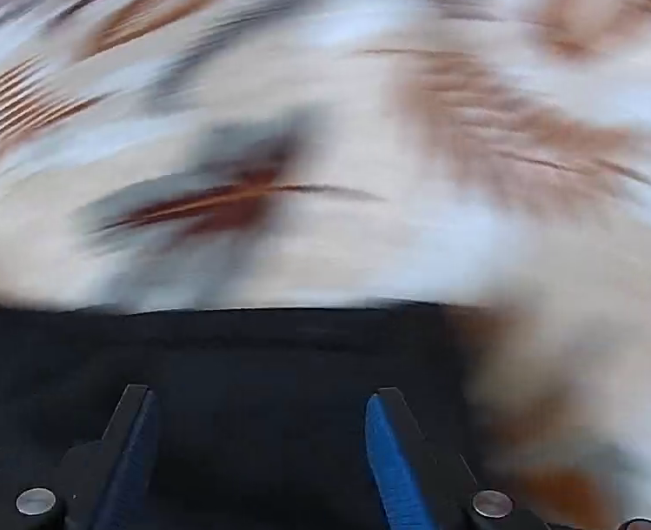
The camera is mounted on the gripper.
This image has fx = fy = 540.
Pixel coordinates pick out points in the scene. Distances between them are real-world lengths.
Next, the distance between the point at (407, 38) and the point at (192, 25).

approximately 189 mm

The point at (297, 382) is how far from the camera?

approximately 198 mm

Out of the point at (407, 38) and the point at (192, 25), which is closer in?

the point at (407, 38)

In this picture, how far from the camera is the point at (511, 0)?

approximately 378 mm

For this photo, is the point at (476, 57) or the point at (142, 244) closer to the camera?

the point at (142, 244)

